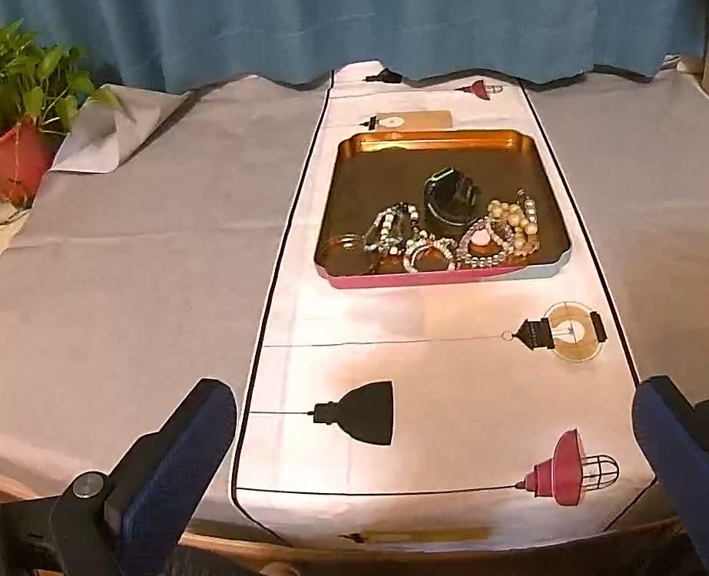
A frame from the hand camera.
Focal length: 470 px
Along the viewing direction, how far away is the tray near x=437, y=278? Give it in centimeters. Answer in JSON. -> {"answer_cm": 43.3}
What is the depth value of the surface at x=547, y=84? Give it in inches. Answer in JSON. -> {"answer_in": 27.1}
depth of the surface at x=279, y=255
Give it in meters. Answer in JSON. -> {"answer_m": 0.503}
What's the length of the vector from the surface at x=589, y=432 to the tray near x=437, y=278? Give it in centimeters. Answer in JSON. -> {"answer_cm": 19.6}
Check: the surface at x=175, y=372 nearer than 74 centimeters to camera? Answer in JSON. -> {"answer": true}
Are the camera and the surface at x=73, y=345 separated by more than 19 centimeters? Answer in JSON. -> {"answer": true}
